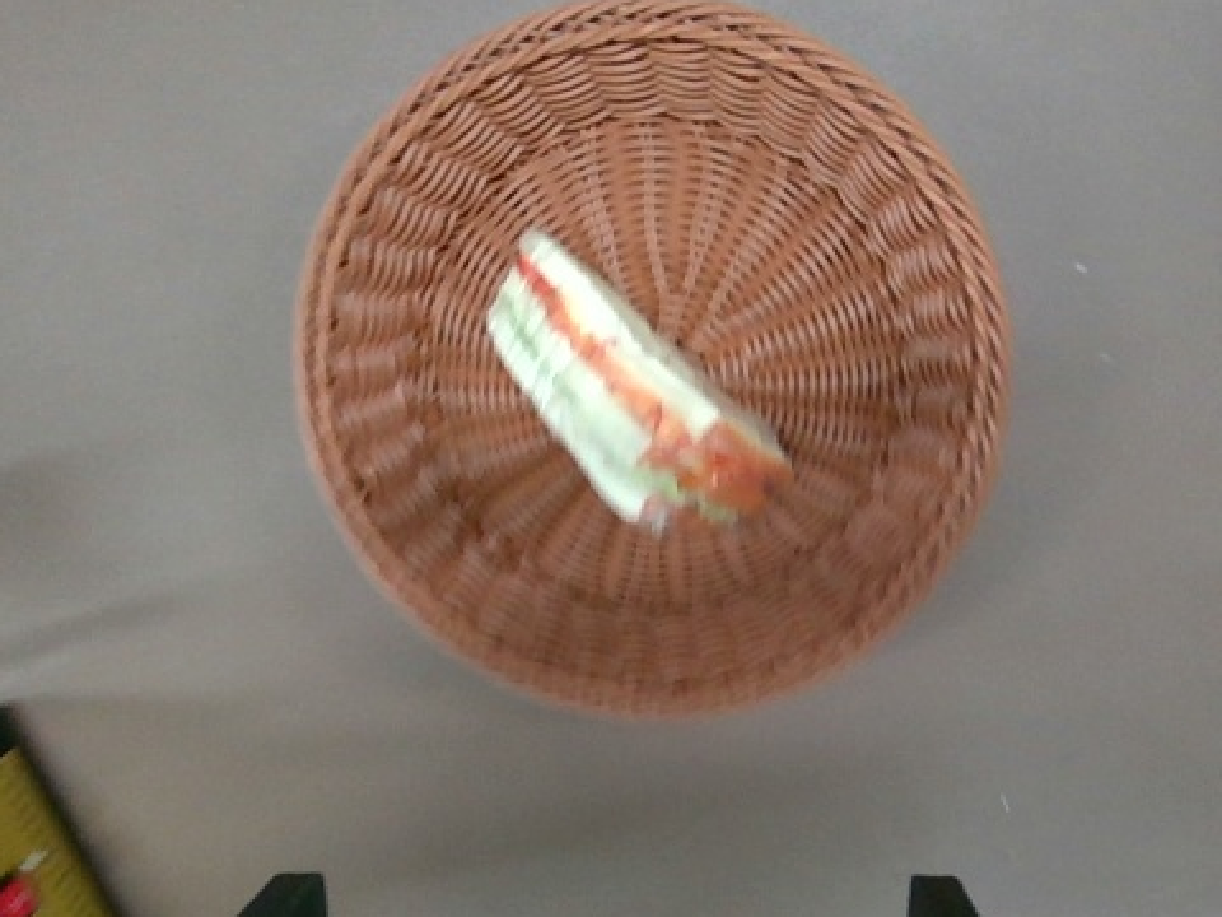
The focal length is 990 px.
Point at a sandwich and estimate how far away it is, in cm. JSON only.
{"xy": [635, 413], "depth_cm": 34.9}
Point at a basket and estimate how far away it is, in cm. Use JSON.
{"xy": [416, 523], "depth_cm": 44.5}
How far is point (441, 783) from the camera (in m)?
0.526
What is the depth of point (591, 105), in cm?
39.8
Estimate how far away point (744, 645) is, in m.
0.460
